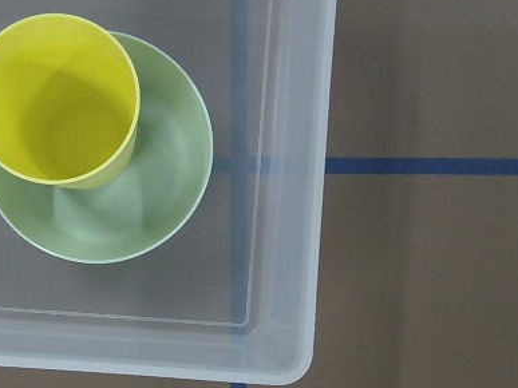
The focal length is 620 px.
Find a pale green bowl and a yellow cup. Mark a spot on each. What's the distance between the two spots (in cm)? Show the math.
Pale green bowl: pixel (117, 222), depth ≈ 36.3 cm
Yellow cup: pixel (54, 83), depth ≈ 33.4 cm
Offset in the image plane ≈ 7.8 cm
Depth offset = 36.3 - 33.4 = 2.9 cm
Distance = √(offset in the image plane² + depth offset²) = √(7.8² + 2.9²) = 8.3 cm
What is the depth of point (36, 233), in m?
0.333
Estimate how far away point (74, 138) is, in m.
0.360
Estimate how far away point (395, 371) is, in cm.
37.2
